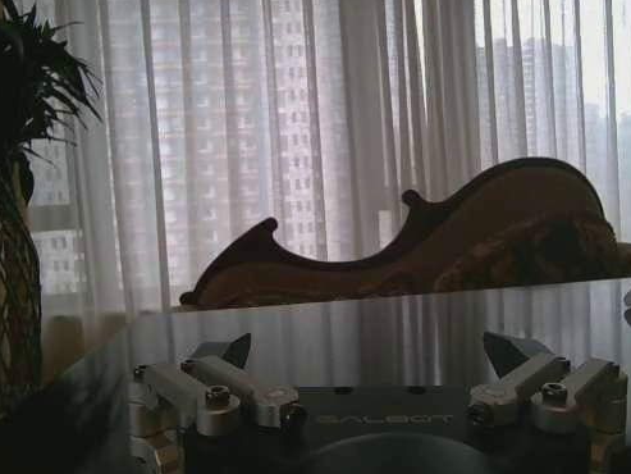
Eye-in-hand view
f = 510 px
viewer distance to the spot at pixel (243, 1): 2.40 m.
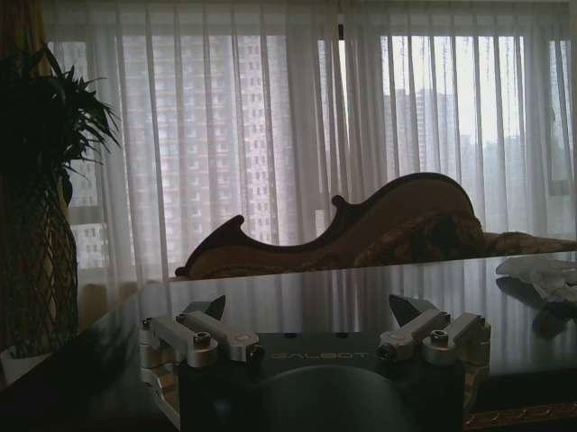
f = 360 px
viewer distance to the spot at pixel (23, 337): 1.66 m.
